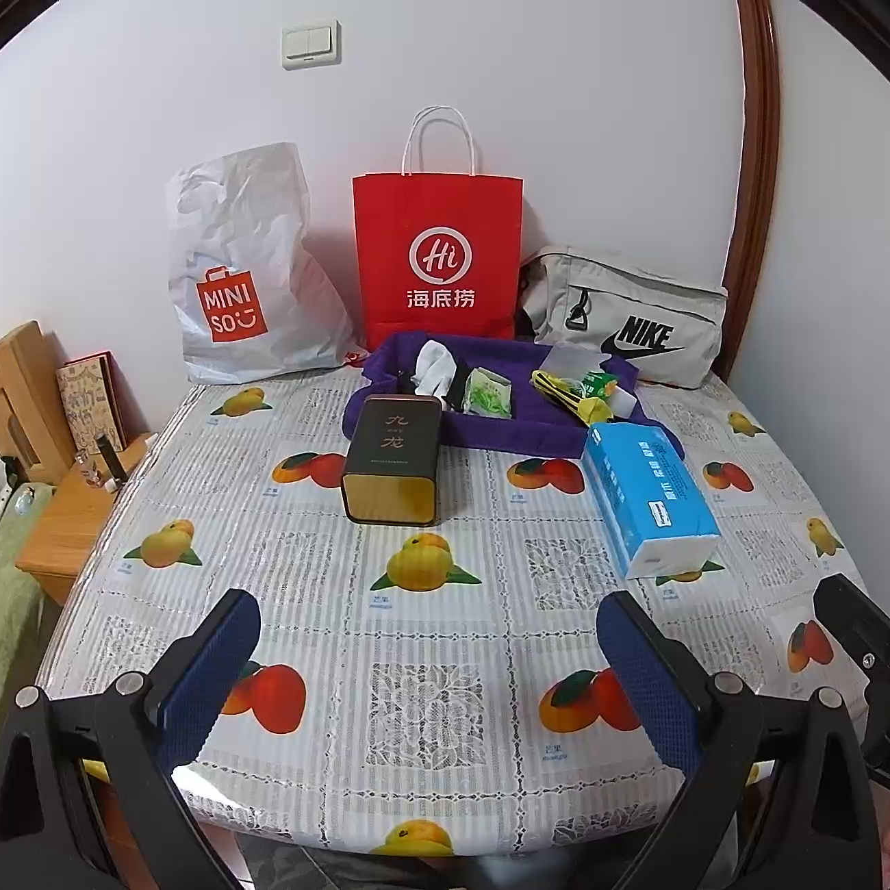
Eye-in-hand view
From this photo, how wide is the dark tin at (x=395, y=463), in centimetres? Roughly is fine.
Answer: 8 centimetres
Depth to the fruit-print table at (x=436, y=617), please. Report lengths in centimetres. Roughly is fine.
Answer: 31 centimetres
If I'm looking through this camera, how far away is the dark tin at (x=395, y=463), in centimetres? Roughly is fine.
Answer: 35 centimetres
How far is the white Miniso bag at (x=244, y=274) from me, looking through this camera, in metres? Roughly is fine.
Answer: 0.43 metres
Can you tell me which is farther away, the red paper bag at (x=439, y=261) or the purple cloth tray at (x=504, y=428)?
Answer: the red paper bag
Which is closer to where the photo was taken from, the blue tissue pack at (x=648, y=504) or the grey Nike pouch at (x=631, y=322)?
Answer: the blue tissue pack
